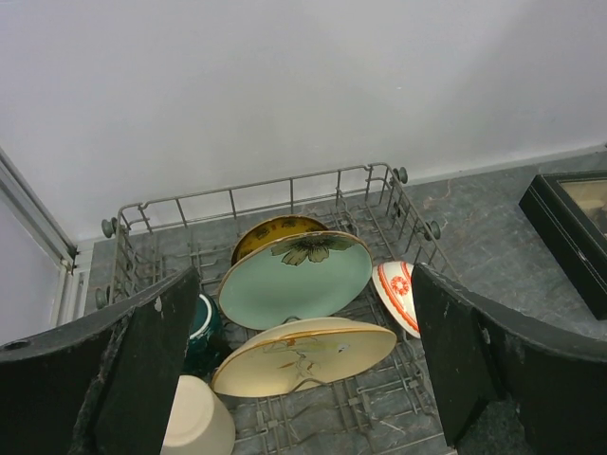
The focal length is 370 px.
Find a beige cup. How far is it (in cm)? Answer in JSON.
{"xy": [201, 427], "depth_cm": 32.7}
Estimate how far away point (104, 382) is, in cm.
8.1
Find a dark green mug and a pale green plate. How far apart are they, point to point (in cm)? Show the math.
Dark green mug: pixel (210, 350), depth ≈ 45.0 cm
Pale green plate: pixel (304, 275), depth ≈ 47.3 cm
Gap across the image ≈ 14.5 cm
Depth gap = 47.3 - 45.0 = 2.3 cm
Total distance = sqrt(gap across the image^2 + depth gap^2) = sqrt(14.5^2 + 2.3^2) = 14.7 cm
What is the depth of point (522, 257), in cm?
62.6
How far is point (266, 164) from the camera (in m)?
0.654
